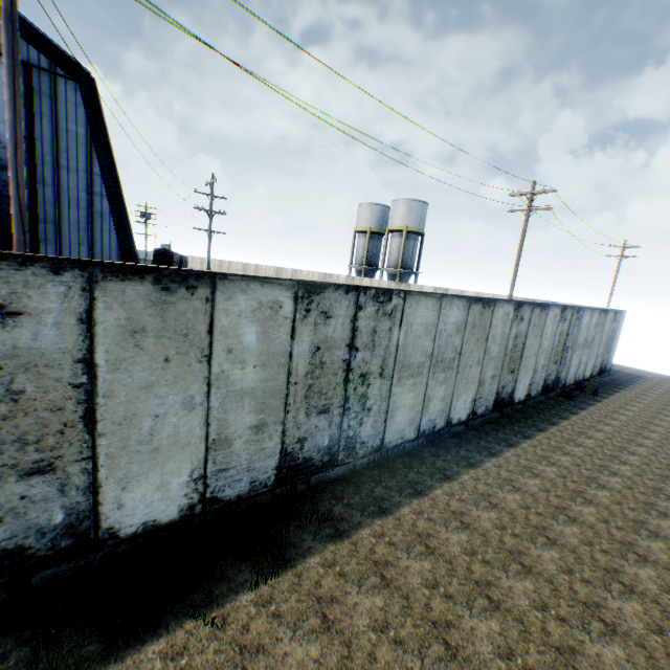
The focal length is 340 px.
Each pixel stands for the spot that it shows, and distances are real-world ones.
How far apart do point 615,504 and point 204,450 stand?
8104 mm

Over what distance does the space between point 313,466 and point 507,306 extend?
6.84 m

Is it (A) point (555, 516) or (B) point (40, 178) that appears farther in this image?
(B) point (40, 178)

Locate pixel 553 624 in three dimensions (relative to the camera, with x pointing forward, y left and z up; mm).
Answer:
(4184, -2726, -3615)

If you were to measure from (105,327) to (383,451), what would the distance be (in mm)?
5609

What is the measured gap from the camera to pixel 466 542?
17.6 ft

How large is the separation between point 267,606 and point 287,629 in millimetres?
359

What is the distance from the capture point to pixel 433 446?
27.6 feet

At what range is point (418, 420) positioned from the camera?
7699 mm

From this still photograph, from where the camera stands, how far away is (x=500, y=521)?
19.5 ft

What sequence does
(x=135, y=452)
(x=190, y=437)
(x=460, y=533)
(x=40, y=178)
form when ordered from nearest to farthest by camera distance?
(x=135, y=452) → (x=190, y=437) → (x=460, y=533) → (x=40, y=178)

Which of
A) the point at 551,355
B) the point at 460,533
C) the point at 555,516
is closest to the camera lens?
the point at 460,533

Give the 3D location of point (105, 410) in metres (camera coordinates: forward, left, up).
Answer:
(3.73, 2.56, -0.84)

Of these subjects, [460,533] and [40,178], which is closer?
[460,533]

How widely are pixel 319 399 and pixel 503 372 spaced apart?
22.3ft

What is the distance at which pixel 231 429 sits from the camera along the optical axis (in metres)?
4.76

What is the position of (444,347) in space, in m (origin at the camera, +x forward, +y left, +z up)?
(7.71, -2.52, -0.28)

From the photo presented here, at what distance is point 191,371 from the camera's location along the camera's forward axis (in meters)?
4.22

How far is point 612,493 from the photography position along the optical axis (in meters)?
7.26

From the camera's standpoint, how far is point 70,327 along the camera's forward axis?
3.38 m

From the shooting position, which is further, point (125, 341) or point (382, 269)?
point (382, 269)

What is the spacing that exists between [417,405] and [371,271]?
120 ft

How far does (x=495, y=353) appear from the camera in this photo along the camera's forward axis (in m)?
9.41
